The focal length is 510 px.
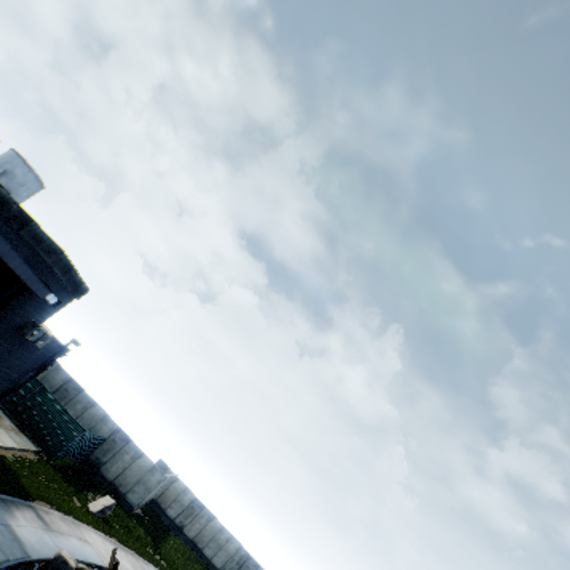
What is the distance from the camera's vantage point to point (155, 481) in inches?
1347

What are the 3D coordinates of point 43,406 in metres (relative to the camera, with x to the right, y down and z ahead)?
(-13.74, 7.13, 29.08)

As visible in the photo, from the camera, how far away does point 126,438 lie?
35.0m

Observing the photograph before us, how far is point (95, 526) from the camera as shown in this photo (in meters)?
24.6

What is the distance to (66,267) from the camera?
60.4 feet

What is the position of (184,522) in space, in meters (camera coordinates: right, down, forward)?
(-9.13, 21.81, 44.47)

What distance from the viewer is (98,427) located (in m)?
35.0

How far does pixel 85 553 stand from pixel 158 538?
16.5 m

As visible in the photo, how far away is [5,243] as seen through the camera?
535 inches

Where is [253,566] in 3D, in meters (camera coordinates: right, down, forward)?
(-2.92, 25.78, 43.92)

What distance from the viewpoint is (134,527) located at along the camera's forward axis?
31.4 meters

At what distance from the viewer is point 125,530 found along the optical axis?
29.4m

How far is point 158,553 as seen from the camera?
31.8m

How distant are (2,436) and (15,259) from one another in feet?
45.4

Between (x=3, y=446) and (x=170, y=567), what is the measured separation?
14.6 m

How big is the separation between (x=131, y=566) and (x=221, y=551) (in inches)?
889
